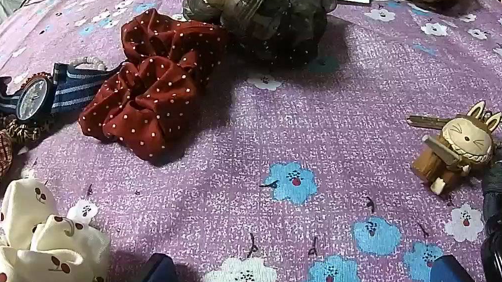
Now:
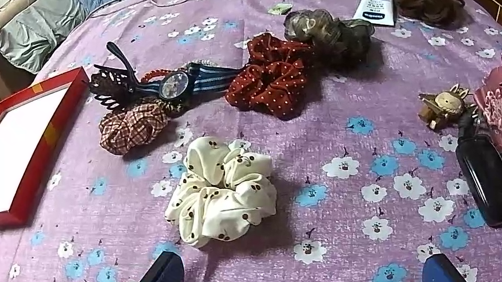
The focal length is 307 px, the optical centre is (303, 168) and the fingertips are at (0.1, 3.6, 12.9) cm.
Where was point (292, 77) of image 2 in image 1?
[171, 85]
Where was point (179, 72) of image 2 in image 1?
[42, 79]
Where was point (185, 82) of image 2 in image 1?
[43, 94]
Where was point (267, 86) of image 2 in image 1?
[129, 104]
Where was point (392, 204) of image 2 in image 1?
out of view
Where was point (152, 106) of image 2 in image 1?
out of view
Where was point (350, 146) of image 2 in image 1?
[264, 231]
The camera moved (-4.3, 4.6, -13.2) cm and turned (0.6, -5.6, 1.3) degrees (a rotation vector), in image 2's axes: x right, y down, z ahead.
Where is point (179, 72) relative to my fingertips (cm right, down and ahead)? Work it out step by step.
In image 1: (42, 79)
Lens distortion: too large to triangulate
Depth by eye ≈ 31.0 cm
Right of the camera ≈ -13.8 cm
Down from the camera ≈ -10.7 cm
Offset = (right, down, depth) - fingertips = (-13.8, -10.7, 31.0) - (0.1, 3.6, 12.9) = (-13.9, -14.3, 18.1) cm
Between the fingers? no
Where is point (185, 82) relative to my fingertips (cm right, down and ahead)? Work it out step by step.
In image 1: (43, 94)
Lens distortion: too large to triangulate
Depth by eye ≈ 30.5 cm
Right of the camera ≈ -12.8 cm
Down from the camera ≈ -9.4 cm
Offset = (right, down, depth) - fingertips = (-12.8, -9.4, 30.5) - (0.1, 3.6, 12.9) = (-12.9, -13.0, 17.6) cm
Between the fingers? no
